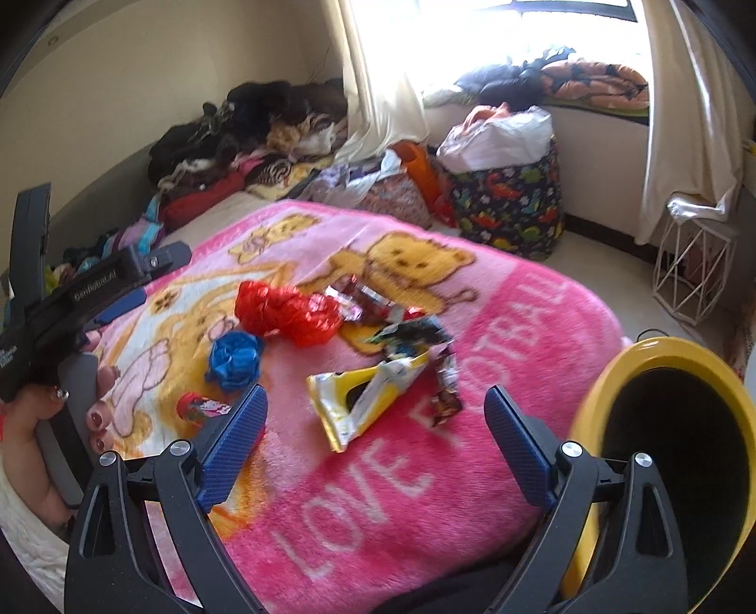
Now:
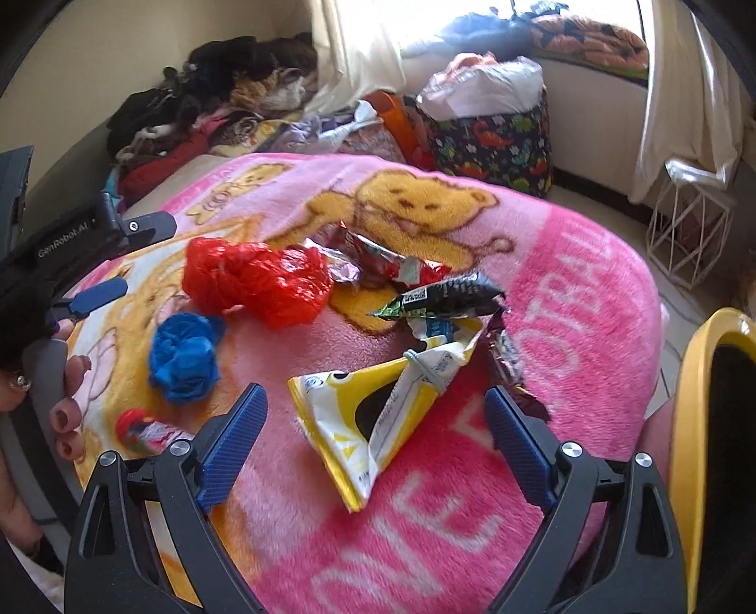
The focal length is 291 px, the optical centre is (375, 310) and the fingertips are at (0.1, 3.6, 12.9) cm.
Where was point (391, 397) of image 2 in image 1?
[367, 389]
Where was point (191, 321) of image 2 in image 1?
[242, 338]
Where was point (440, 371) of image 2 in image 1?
[400, 376]
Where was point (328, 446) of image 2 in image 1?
[326, 414]
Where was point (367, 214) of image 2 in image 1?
[373, 270]
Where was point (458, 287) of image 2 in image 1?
[417, 324]
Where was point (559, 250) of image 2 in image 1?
[512, 298]
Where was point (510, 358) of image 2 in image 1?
[448, 372]
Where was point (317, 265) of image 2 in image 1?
[332, 307]
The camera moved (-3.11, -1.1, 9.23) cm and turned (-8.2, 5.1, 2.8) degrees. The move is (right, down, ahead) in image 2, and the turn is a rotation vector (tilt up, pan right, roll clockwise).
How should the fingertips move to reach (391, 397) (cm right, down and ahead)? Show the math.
In image 1: (367, 389)
Lens distortion: small
Corrected for the turn = (367, 389) rotated by (8.2, -5.1, -2.8) degrees = (344, 347)
Disparity in y = 347 − 397 = -50 px
Pixels from centre = 347 − 310 = 37 px
Depth = (focal length × move down − pixels from centre × move ahead) / disparity = (291 × (-1.1) − 37 × 9.23) / (-50) = (-320.1 − 341.51) / (-50) = -661.61 / (-50) = 13.2 cm
Right of the camera ≈ 0.8 cm
Down from the camera ≈ 4.1 cm
Offset = (right, down, depth) − fingertips = (0.8, 4.1, 13.2) − (0.1, 3.6, 12.9) = (0.7, 0.5, 0.3) cm
If I closed now, would that point be between the fingertips? yes
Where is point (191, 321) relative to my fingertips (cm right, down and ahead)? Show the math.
In image 1: (242, 338)
Lens distortion: too large to triangulate
Depth ≈ 17.5 cm
Right of the camera ≈ -13.0 cm
Down from the camera ≈ 0.8 cm
Offset = (right, down, depth) − fingertips = (-13.0, 0.8, 17.5) − (0.1, 3.6, 12.9) = (-13.1, -2.8, 4.6) cm
If I closed now, would that point be between the fingertips? no
